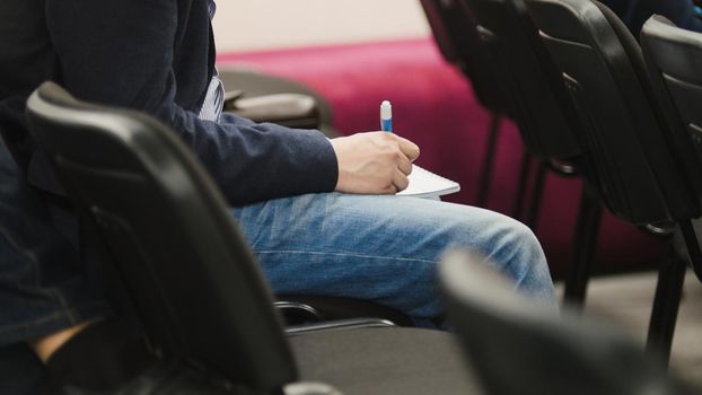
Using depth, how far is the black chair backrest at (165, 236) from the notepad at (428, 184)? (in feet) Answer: 2.4 ft.
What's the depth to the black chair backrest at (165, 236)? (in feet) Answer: 6.3 ft.
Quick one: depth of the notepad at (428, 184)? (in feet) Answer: 8.5 ft.
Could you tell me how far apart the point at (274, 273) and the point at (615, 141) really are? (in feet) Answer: 2.0 ft.
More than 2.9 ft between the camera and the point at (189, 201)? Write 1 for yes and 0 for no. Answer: 1
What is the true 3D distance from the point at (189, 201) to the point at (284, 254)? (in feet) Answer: 2.0 ft.
